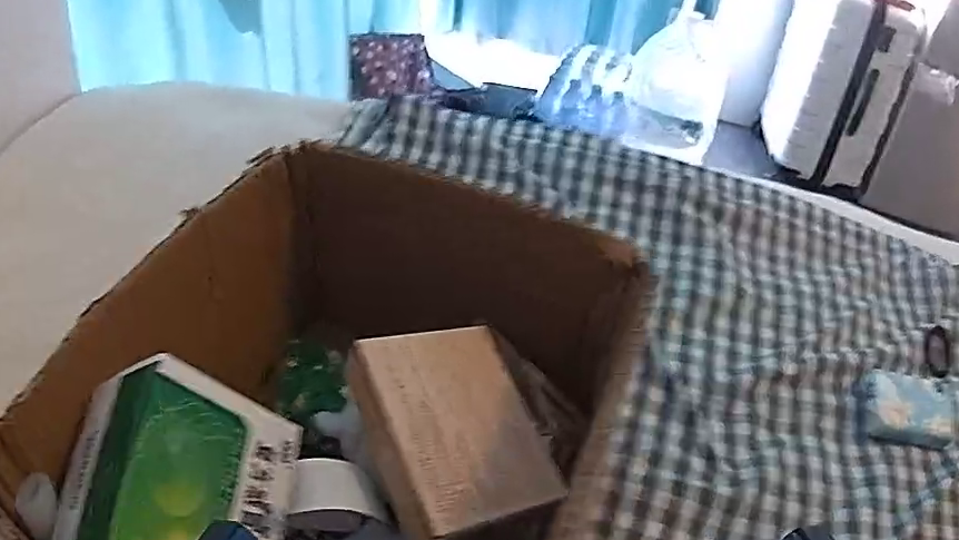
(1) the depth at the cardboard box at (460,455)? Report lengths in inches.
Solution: 12.3 in.
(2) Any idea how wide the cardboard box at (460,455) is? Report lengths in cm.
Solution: 8.2 cm.
